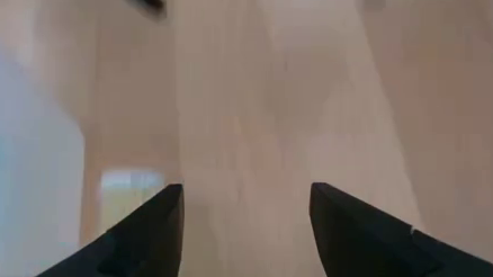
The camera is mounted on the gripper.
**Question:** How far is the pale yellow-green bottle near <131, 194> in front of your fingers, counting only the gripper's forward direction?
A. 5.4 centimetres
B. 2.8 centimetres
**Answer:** A.

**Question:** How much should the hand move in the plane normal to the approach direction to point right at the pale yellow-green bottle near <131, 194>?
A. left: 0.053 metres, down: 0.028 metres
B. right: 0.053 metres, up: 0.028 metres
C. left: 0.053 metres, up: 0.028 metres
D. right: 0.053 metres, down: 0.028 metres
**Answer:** A.

